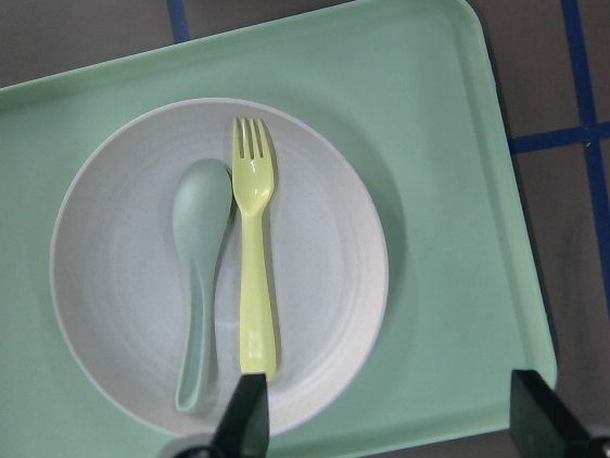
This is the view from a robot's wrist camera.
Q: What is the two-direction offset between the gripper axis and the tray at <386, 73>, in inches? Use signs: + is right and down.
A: [0.4, -5.0]
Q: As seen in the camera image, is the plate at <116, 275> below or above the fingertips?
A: above
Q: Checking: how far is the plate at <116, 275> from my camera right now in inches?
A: 12.3
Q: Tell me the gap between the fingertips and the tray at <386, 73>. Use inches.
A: 8.1
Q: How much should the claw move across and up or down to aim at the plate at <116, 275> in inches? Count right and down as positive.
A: [-6.2, -0.1]
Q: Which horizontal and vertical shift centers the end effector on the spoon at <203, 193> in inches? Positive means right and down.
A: [-4.0, -2.1]
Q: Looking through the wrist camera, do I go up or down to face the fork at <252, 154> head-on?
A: up
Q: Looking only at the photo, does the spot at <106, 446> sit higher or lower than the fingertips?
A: lower
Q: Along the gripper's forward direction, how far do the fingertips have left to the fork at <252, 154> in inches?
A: 6.0
